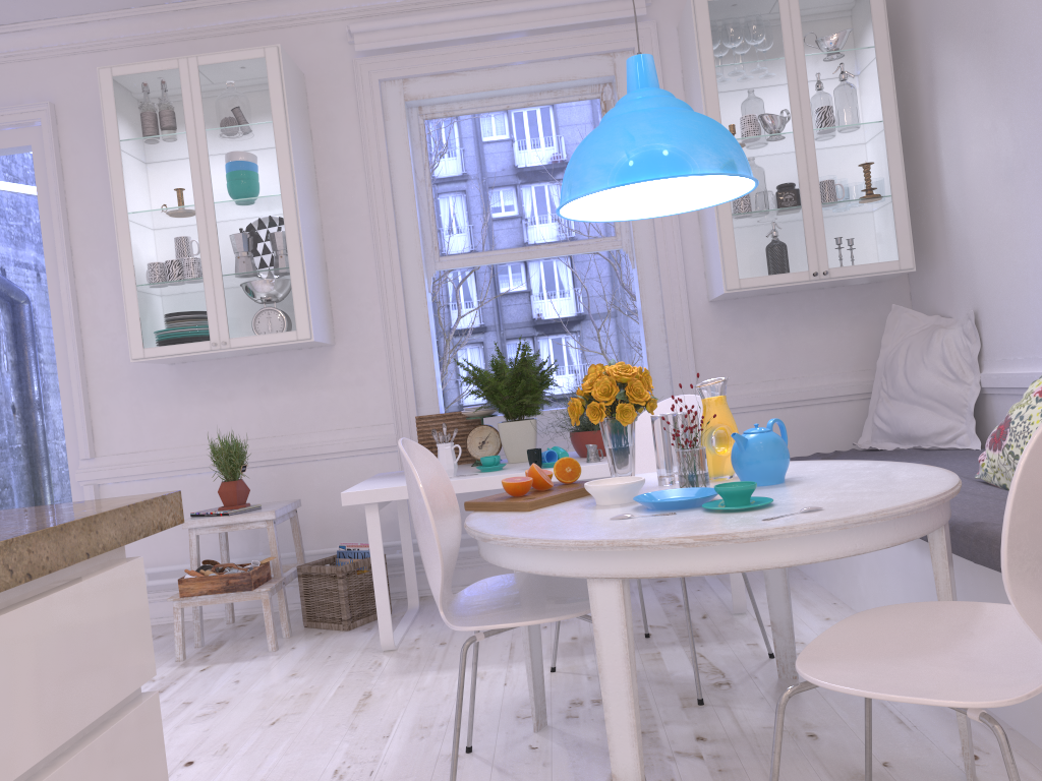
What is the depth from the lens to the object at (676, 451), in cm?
240.5
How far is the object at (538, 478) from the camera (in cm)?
240.1
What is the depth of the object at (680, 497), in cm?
201.3
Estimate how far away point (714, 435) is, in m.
2.329
